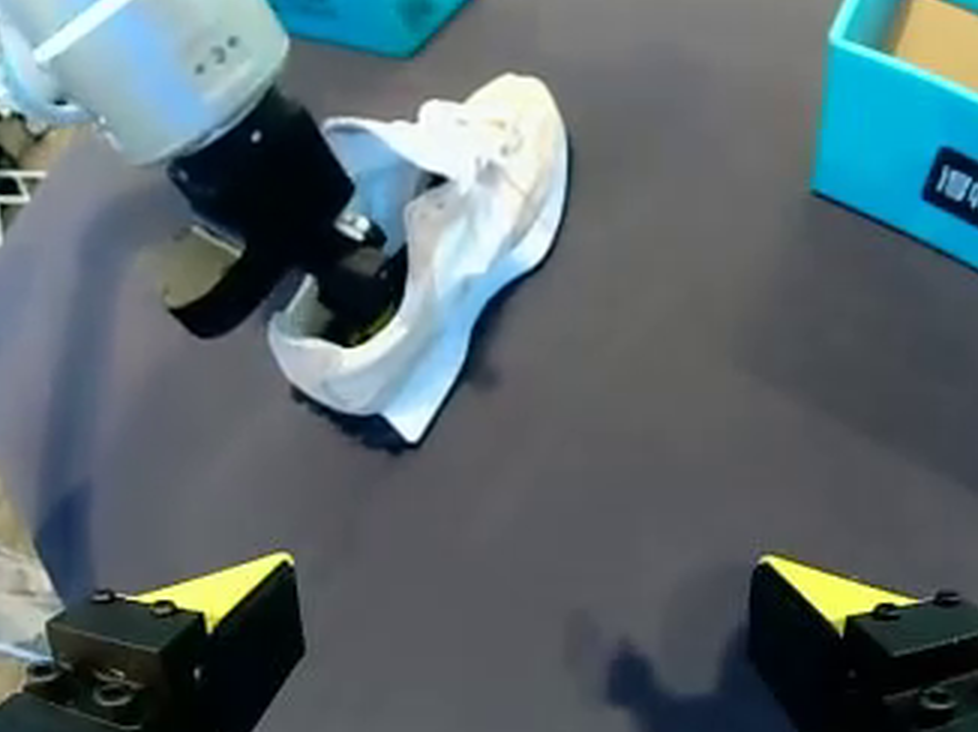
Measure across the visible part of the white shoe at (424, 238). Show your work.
Real span ≈ 21.4 cm
Edge pixels: (378, 415), (460, 102)
Apparent span = sqrt((460 - 378)^2 + (415 - 102)^2) = 324 px
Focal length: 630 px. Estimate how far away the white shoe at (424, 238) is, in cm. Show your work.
Distance from the camera = focal length * real span / apparent span = 630 * 21.4 / 324 = 41.6 cm
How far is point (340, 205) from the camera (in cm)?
30.9
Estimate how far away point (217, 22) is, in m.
0.206
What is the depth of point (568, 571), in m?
0.359
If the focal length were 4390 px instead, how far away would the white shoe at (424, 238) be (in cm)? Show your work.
Distance from the camera = focal length * real span / apparent span = 4390 * 21.4 / 324 = 290.0 cm
